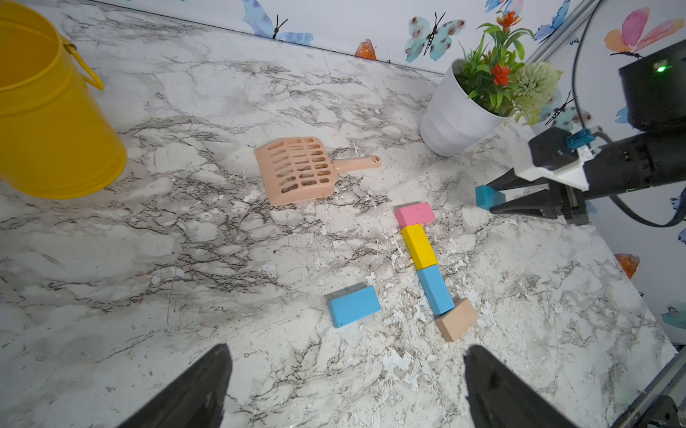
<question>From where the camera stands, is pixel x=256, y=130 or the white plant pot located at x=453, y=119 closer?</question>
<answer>Pixel x=256, y=130</answer>
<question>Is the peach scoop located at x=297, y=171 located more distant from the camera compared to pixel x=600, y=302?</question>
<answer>Nope</answer>
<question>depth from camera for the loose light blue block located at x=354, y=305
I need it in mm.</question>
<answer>278 millimetres</answer>
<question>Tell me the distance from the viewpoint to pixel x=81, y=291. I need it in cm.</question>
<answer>21.3 centimetres</answer>
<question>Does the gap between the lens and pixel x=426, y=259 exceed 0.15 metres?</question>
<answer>Yep</answer>
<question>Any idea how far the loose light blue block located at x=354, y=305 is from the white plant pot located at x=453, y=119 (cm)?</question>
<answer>33.0 centimetres</answer>
